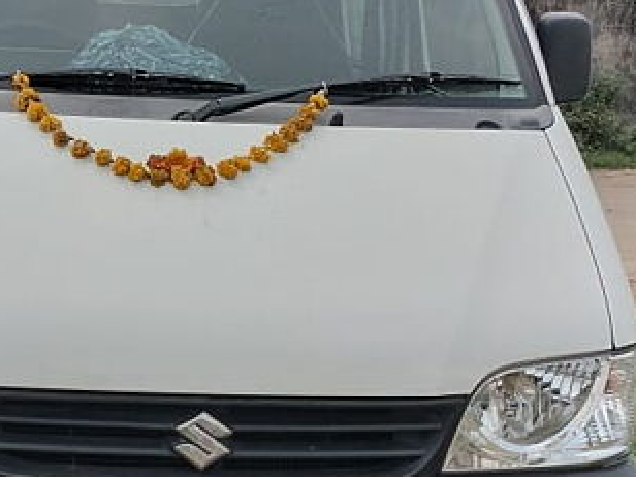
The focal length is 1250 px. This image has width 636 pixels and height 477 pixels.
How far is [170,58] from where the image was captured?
304 cm

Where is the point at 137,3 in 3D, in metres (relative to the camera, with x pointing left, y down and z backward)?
(0.48, -0.62, -3.29)

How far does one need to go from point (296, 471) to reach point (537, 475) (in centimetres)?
48

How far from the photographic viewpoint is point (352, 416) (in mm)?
2373

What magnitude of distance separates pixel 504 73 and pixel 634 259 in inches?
236

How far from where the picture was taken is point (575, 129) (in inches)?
527

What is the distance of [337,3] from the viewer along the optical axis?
3470 mm

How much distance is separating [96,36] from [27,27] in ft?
0.57

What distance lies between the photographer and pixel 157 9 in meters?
3.26

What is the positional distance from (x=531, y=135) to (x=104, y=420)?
1261 mm

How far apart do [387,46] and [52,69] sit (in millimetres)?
914

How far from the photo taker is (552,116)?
10.2 ft

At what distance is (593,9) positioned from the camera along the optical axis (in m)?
13.6

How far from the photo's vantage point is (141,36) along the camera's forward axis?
10.3 ft

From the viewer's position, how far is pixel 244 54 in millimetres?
3188

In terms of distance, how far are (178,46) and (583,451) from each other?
4.56 feet

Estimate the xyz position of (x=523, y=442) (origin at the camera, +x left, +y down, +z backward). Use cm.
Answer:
(-40, 40, -248)

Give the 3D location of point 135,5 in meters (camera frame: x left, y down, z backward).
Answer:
(0.48, -0.61, -3.28)
